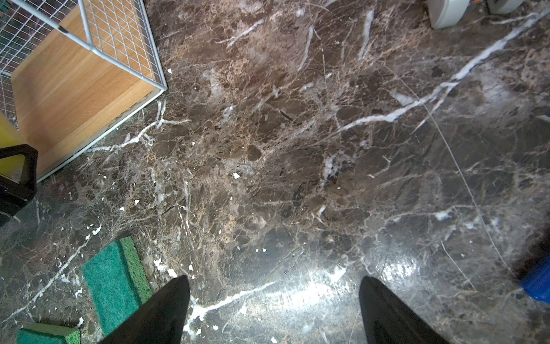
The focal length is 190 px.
the depth at the spot at <195, 161>? (Unit: cm) Roughly is fine.
Answer: Close to 23 cm.
Which is at less depth: the spot at <323, 284> or the spot at <76, 16>?
Answer: The spot at <323, 284>, it seems.
From where the camera sits, does the spot at <142, 294> lie nearer than the spot at <477, 214>? True or false?
Answer: False.
Tell me the distance from the viewpoint to the spot at <328, 129>. (Unit: cm) Roughly is fine.
Answer: That's 19 cm.
